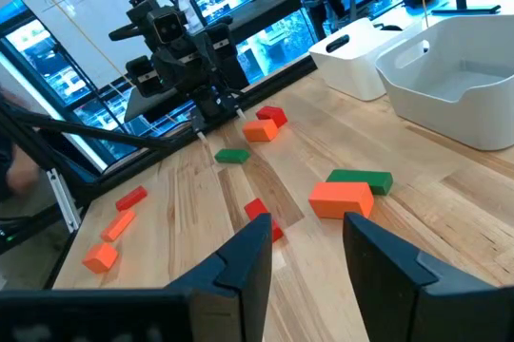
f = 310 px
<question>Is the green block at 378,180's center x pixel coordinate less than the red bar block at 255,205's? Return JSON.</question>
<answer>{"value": "no"}</answer>
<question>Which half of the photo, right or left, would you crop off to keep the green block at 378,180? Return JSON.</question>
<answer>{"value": "left"}</answer>
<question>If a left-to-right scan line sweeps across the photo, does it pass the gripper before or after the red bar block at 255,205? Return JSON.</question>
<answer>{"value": "after"}</answer>
